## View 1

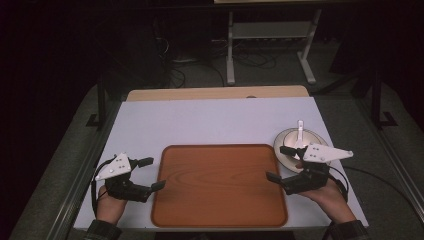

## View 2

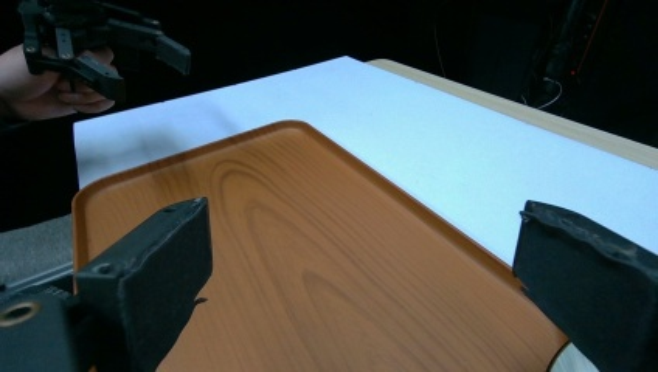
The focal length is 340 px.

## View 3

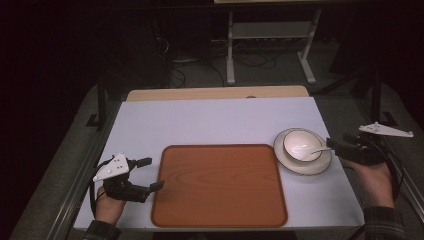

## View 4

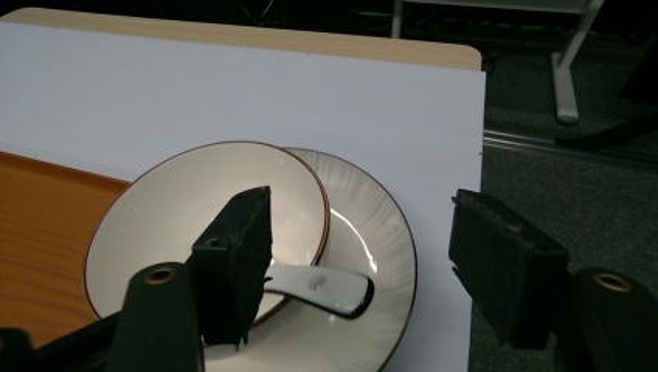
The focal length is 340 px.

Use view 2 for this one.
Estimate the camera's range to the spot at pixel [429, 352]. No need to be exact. 204 millimeters
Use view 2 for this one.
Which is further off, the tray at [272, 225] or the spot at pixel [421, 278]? the tray at [272, 225]
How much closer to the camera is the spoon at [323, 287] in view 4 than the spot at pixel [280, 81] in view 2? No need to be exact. 483 millimeters
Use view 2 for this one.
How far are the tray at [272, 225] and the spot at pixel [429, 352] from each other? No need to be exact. 163 millimeters
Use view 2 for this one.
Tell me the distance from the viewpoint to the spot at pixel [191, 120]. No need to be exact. 494 millimeters
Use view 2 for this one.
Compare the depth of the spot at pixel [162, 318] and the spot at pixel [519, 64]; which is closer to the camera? the spot at pixel [162, 318]
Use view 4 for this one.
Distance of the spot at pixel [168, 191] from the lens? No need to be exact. 190 millimeters
